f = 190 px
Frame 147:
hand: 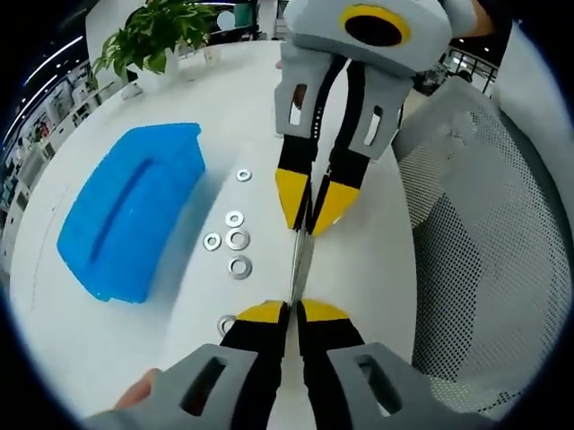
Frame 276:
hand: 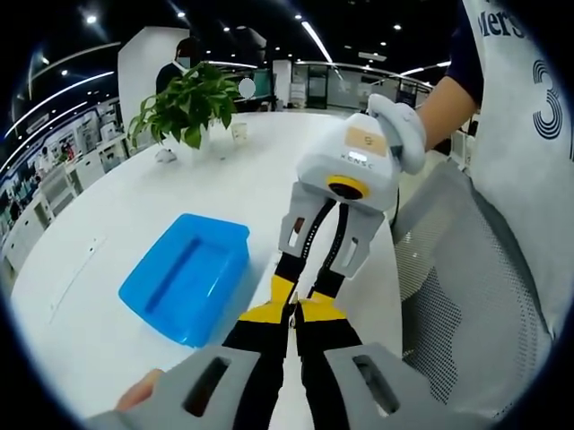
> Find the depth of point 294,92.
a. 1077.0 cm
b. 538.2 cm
b. 538.2 cm
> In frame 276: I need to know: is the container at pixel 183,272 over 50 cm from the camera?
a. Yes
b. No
b. No
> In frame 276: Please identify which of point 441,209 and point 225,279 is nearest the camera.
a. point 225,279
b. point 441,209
a. point 225,279
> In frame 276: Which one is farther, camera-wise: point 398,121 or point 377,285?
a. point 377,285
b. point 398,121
a. point 377,285
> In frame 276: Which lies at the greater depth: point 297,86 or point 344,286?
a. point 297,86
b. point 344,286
a. point 297,86
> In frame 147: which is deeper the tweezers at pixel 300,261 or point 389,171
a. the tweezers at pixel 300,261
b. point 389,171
b. point 389,171
